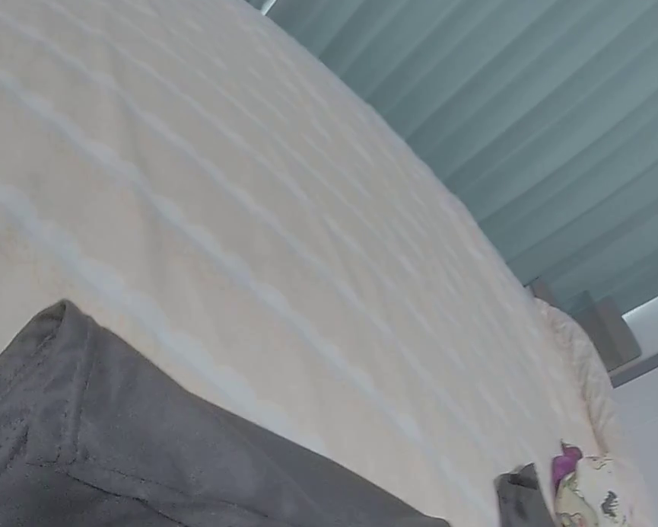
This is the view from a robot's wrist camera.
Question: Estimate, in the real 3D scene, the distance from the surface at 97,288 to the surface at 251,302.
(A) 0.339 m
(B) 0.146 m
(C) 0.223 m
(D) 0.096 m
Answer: D

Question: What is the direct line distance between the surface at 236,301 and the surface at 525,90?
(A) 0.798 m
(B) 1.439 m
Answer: B

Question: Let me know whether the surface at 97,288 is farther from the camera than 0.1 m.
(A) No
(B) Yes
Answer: B

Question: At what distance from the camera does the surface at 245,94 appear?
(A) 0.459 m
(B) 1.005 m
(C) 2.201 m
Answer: A

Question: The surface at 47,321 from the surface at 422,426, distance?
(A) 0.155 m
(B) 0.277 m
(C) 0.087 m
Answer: B

